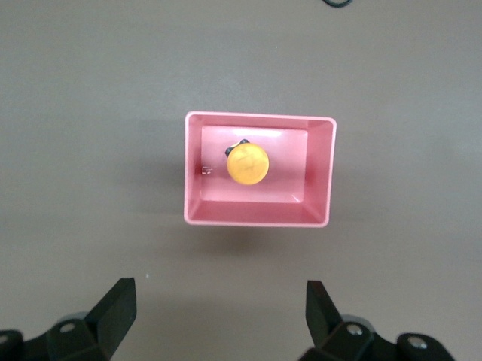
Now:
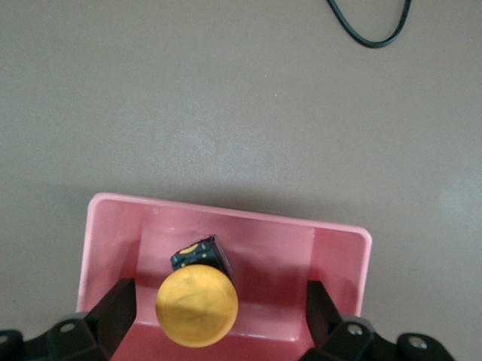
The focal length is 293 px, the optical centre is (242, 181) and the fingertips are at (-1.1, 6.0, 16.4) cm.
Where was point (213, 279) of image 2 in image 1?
[255, 148]
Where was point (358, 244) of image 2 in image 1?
[329, 128]
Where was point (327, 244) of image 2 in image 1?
[314, 136]
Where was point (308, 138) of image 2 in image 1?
[299, 73]
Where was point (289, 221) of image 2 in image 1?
[292, 117]
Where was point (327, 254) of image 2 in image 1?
[315, 142]
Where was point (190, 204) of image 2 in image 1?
[238, 112]
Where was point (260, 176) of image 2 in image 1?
[271, 101]
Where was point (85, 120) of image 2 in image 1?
[156, 76]
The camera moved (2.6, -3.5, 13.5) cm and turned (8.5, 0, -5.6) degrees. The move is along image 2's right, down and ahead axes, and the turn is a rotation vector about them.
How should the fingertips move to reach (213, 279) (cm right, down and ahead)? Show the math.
In image 1: (255, 148)
Lens distortion: small
Corrected for the turn = (255, 148) rotated by (-8.5, 0, 5.6) degrees = (256, 193)
Parallax in y = 193 - 279 = -86 px
Pixels from centre = 193 - 181 = 12 px
Depth = (focal length × move down - pixels from centre × move ahead) / parallax = (293 × (-3.5) - 12 × 13.5) / (-86) = (-1025.5 - 162) / (-86) = -1187.5 / (-86) = 13.8 cm
Right of the camera = (x - centre x) × depth / focal length = (213 - 242) × 13.8 / 293 = -1.4 cm
Down from the camera = (y - centre y) × depth / focal length = (279 - 181) × 13.8 / 293 = 4.6 cm
From the fingertips = (right, down, depth) - fingertips = (-1.4, 4.6, 13.8) - (-1.1, 6.0, 16.4) = (-0.3, -1.4, -2.6) cm
If I closed now, would that point be between the fingertips? maybe
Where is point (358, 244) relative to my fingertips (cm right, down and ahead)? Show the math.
In image 1: (329, 128)
Lens distortion: small
Corrected for the turn = (329, 128) rotated by (-8.5, 0, 5.6) degrees = (330, 181)
Parallax in y = 181 - 244 = -63 px
Pixels from centre = 181 - 181 = 0 px
Depth = (focal length × move down - pixels from centre × move ahead) / parallax = (293 × (-3.5) - 0 × 13.5) / (-63) = (-1025.5 - 0) / (-63) = -1025.5 / (-63) = 16.3 cm
Right of the camera = (x - centre x) × depth / focal length = (358 - 242) × 16.3 / 293 = 6.5 cm
Down from the camera = (y - centre y) × depth / focal length = (244 - 181) × 16.3 / 293 = 3.5 cm
From the fingertips = (right, down, depth) - fingertips = (6.5, 3.5, 16.3) - (-1.1, 6.0, 16.4) = (7.6, -2.5, -0.1) cm
If I closed now, would that point be between the fingertips? no
